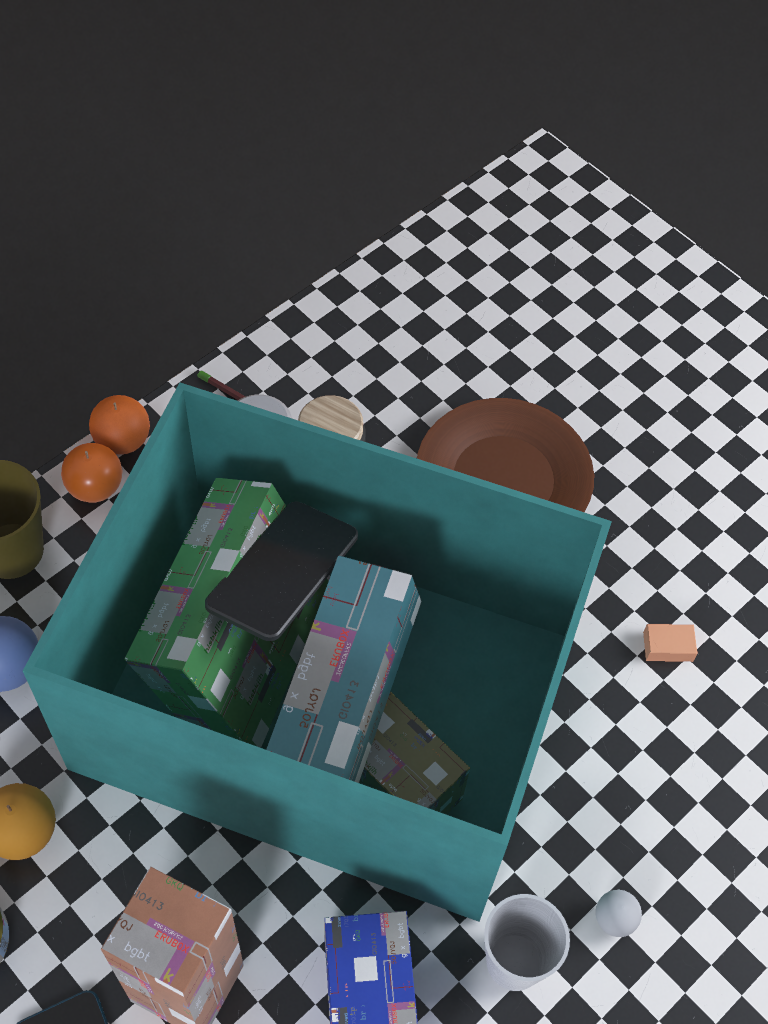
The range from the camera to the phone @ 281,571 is 1.2 m.
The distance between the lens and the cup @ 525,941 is 1.2 m.
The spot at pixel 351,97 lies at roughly 2.7 m from the camera.
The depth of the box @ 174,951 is 1.0 m.
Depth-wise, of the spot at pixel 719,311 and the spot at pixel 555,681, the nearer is the spot at pixel 555,681.
